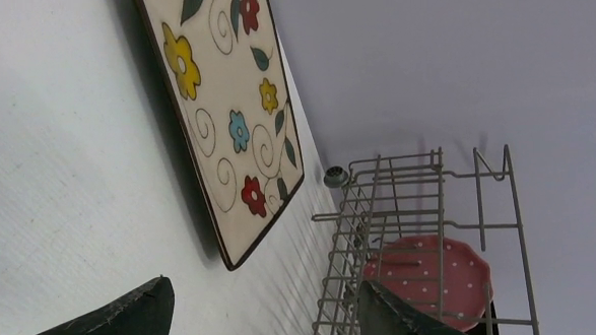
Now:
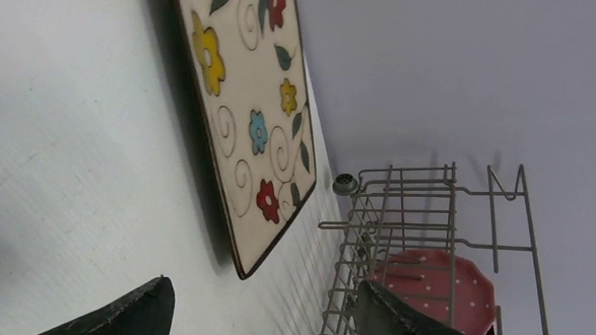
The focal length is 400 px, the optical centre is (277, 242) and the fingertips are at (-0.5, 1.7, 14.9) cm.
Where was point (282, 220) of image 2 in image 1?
[269, 214]
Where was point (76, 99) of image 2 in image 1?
[56, 112]
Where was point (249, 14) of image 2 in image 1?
[221, 20]
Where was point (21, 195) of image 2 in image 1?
[11, 200]
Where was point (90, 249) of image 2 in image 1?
[79, 246]
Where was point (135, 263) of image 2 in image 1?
[124, 258]
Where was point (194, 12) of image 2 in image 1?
[164, 24]
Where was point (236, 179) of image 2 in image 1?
[218, 176]
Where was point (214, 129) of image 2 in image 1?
[191, 131]
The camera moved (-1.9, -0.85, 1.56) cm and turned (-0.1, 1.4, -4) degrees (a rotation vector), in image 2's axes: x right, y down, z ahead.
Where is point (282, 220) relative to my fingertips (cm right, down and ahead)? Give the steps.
Match in image 1: (269, 214)
Lens distortion: small
Corrected for the turn = (269, 214) rotated by (0.1, -1.4, 4) degrees = (261, 212)
Disparity in x = 261 - 282 = -21 px
Pixels from centre = 261 - 277 = -16 px
Depth = (focal length * move right - pixels from centre * move ahead) / disparity = (400 * (-1.9) - (-16) * 1.56) / (-21) = (-760 - (-24.96)) / (-21) = -735.04 / (-21) = 35.0 cm
Right of the camera = (x - centre x) * depth / focal length = (282 - 277) * 35.0 / 400 = 0.4 cm
Down from the camera = (y - centre y) * depth / focal length = (220 - 242) * 35.0 / 400 = -1.9 cm
From the fingertips = (right, down, depth) - fingertips = (0.4, -1.9, 35.0) - (-0.5, 1.7, 14.9) = (0.9, -3.6, 20.1) cm
Between the fingers? no
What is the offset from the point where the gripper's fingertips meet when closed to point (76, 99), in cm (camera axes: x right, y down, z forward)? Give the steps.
Match in image 1: (56, 112)
Lens distortion: small
Corrected for the turn = (56, 112) rotated by (0.1, -1.4, 4) degrees = (53, 94)
Disparity in x = 53 - 76 = -23 px
Pixels from centre = 53 - 277 = -224 px
Depth = (focal length * move right - pixels from centre * move ahead) / disparity = (400 * (-1.9) - (-224) * 1.56) / (-23) = (-760 - (-349.44)) / (-23) = -410.56 / (-23) = 17.9 cm
Right of the camera = (x - centre x) * depth / focal length = (76 - 277) * 17.9 / 400 = -9.0 cm
Down from the camera = (y - centre y) * depth / focal length = (99 - 242) * 17.9 / 400 = -6.4 cm
From the fingertips = (right, down, depth) - fingertips = (-9.0, -6.4, 17.9) - (-0.5, 1.7, 14.9) = (-8.5, -8.1, 3.0) cm
Between the fingers? no
